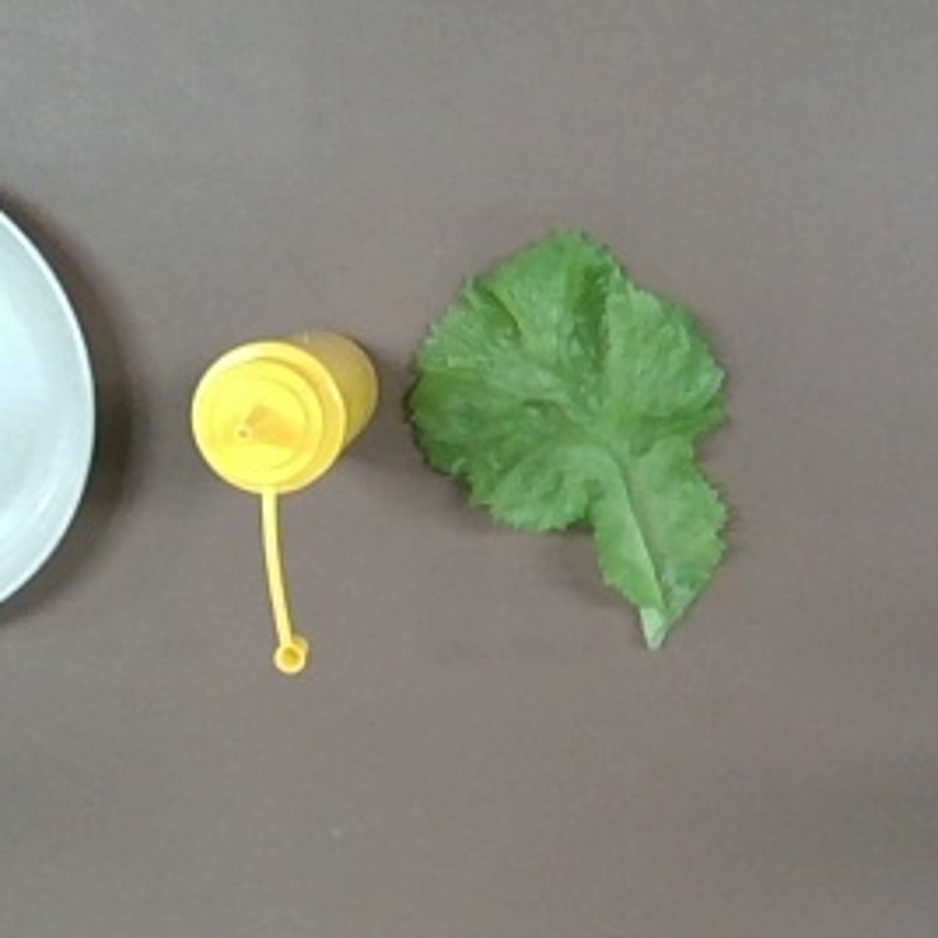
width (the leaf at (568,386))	13.9 cm.
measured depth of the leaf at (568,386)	54.5 cm.
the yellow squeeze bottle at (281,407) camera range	40.9 cm.
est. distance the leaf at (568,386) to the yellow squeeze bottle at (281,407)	16.4 cm.
